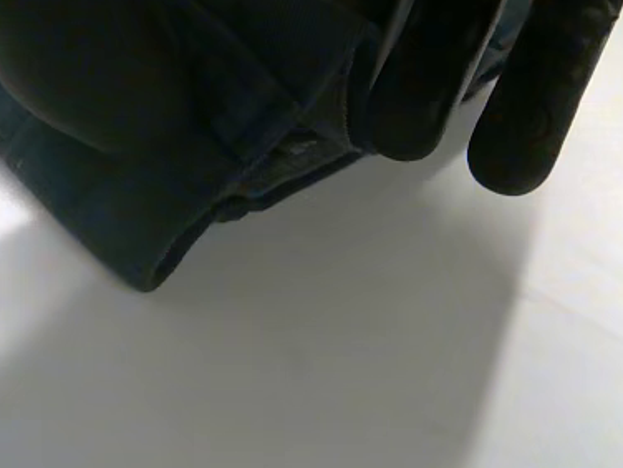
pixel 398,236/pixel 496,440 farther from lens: Pixel 398,236.
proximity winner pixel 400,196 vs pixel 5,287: Pixel 5,287.
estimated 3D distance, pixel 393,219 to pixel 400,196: 0.9 centimeters.
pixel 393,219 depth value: 15.9 centimeters.
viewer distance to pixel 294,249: 14.1 centimeters.
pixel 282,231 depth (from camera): 14.3 centimeters.
